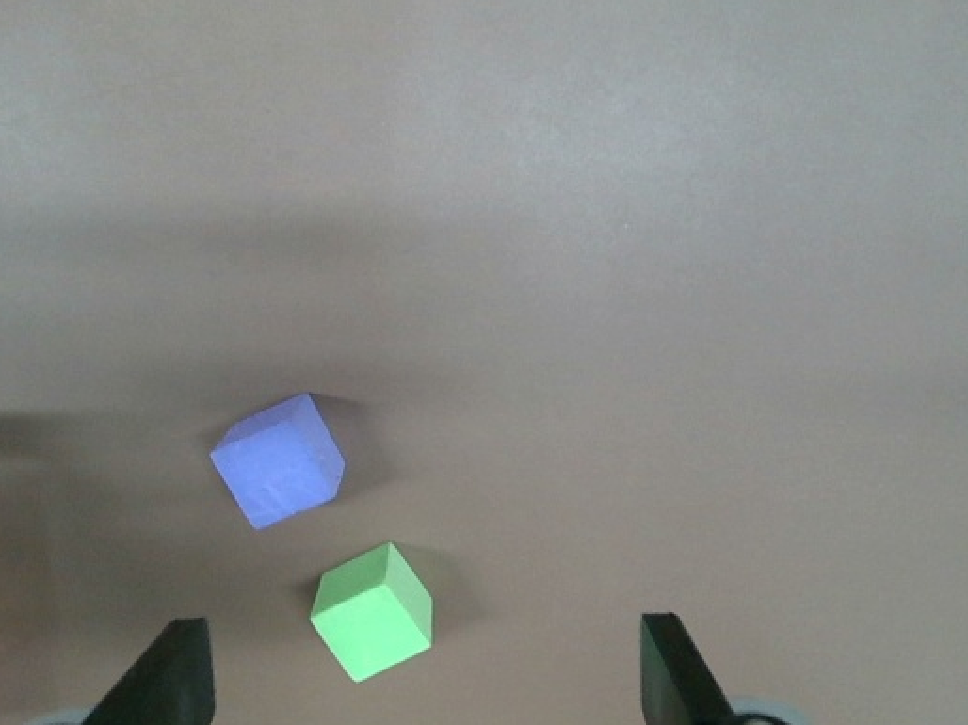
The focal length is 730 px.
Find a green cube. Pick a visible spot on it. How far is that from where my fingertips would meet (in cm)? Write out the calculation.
Where the fingertips would meet: pixel (429, 624), depth ≈ 16.4 cm
Green cube: pixel (370, 614), depth ≈ 48.6 cm
Ahead = object depth - fingertip depth = 48.6 - 16.4 = 32.2 cm
Right of the fingertips ≈ -6.1 cm
Down from the fingertips ≈ 11.1 cm
Total distance = √(ahead² + right² + down²) = √(32.2² + (-6.1)² + 11.1²) = 34.6 cm
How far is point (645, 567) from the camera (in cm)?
55.0
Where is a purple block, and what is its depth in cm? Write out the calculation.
Position in the image: (277, 460)
Edge pixels: (230, 488), (331, 437)
Apparent size = √((331 - 230)² + (488 - 437)²) = 113 px
True size ≈ 7.2 cm
Distance = focal length × true size / apparent size = 730 × 7.2 / 113 = 46.5 cm
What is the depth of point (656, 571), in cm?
55.1
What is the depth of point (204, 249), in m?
0.48
